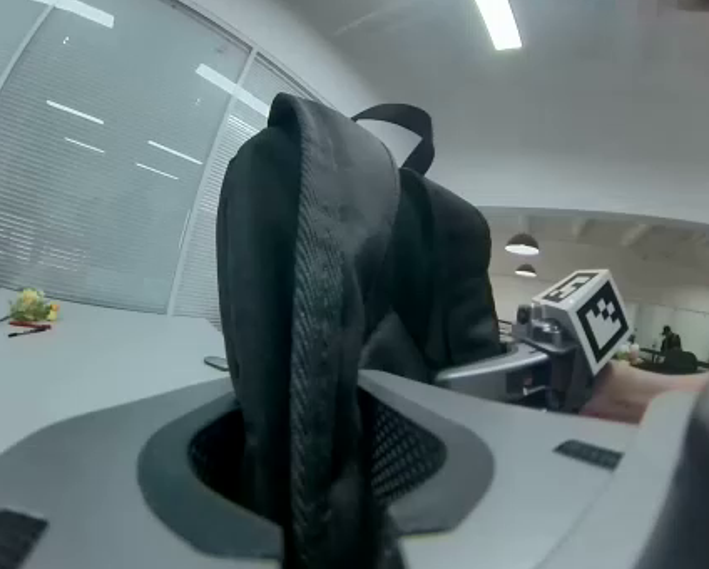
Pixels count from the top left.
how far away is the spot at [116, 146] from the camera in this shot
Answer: 27.1 inches.
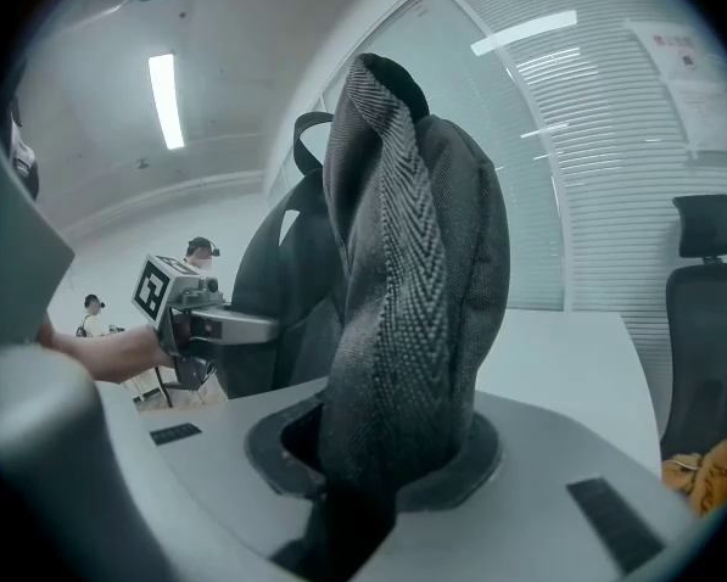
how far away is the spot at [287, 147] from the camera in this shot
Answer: 63.0 inches.
